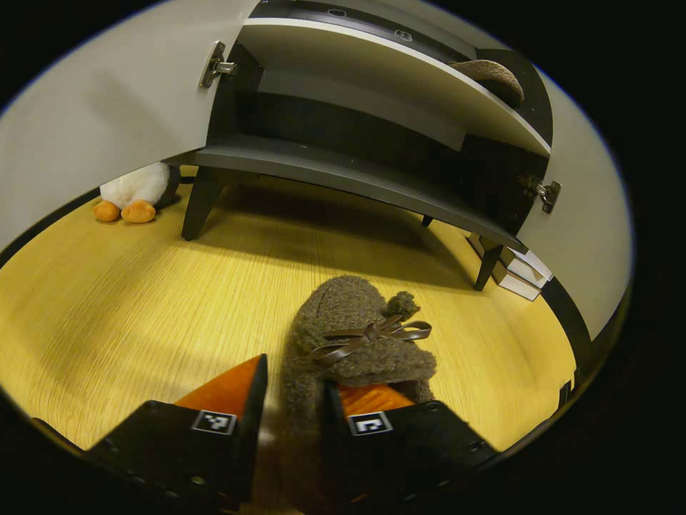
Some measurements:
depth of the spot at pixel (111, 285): 13.1 centimeters
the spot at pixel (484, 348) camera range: 24.0 centimeters
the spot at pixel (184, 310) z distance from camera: 15.4 centimeters
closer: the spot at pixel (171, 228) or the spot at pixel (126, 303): the spot at pixel (126, 303)
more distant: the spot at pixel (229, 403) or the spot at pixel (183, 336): the spot at pixel (183, 336)
